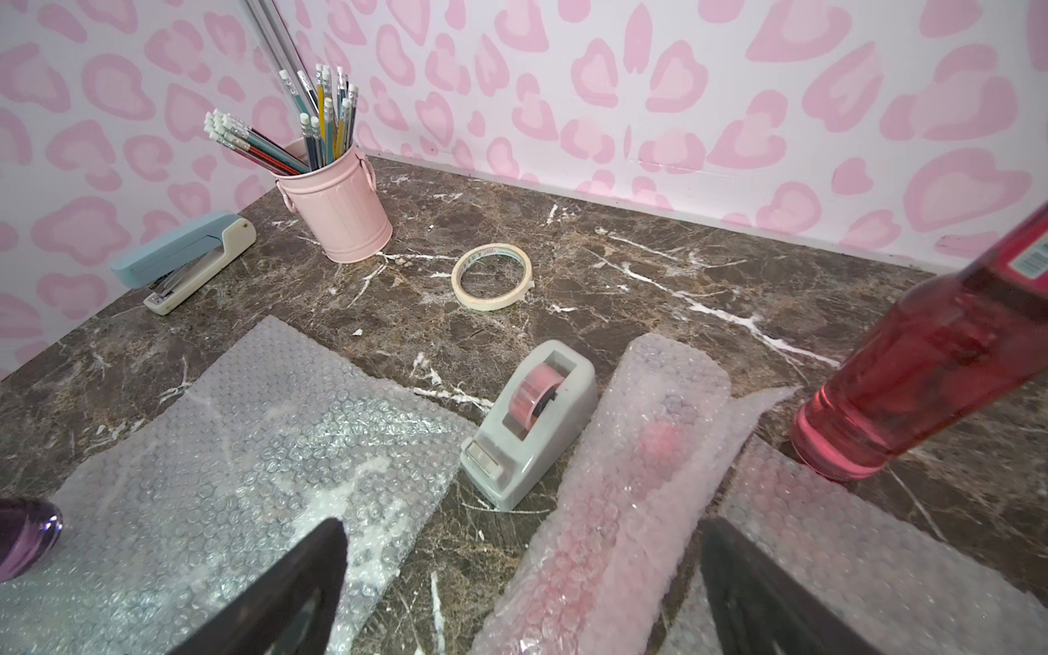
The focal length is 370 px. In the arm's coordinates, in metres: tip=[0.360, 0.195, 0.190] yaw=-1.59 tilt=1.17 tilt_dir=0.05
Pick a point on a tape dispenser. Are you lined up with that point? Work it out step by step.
Tape dispenser: pixel (527, 426)
Going straight down, the gripper lands at: (556, 598)
Error right in the image ≈ -0.017 m
Error up in the image ≈ 0.098 m
Image right, in the arm's axes = (cos(yaw), sin(yaw)) = (cos(-1.59), sin(-1.59)) = (-0.019, -1.000)
Image up, in the arm's axes = (-sin(yaw), cos(yaw)) = (1.000, -0.019)
Move = error right × image right + error up × image up = -0.017 × (-0.019, -1.000) + 0.098 × (1.000, -0.019) = (0.098, 0.015) m
Target = tip + move = (0.360, 0.195) + (0.098, 0.015) = (0.458, 0.210) m
Length of the move = √(0.098² + 0.015²) = 0.099 m
Lined up (within 0.02 m)? 0.099 ≥ 0.02, so no
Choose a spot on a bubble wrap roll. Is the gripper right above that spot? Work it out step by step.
Bubble wrap roll: pixel (636, 453)
Going straight down, the gripper lands at: (556, 598)
Error right in the image ≈ 0.052 m
Error up in the image ≈ 0.067 m
Image right, in the arm's axes = (cos(yaw), sin(yaw)) = (cos(-1.59), sin(-1.59)) = (-0.019, -1.000)
Image up, in the arm's axes = (-sin(yaw), cos(yaw)) = (1.000, -0.019)
Move = error right × image right + error up × image up = 0.052 × (-0.019, -1.000) + 0.067 × (1.000, -0.019) = (0.066, -0.053) m
Target = tip + move = (0.360, 0.195) + (0.066, -0.053) = (0.426, 0.142) m
Length of the move = √(0.066² + (-0.053)²) = 0.085 m
Lined up (within 0.02 m)? 0.085 ≥ 0.02, so no
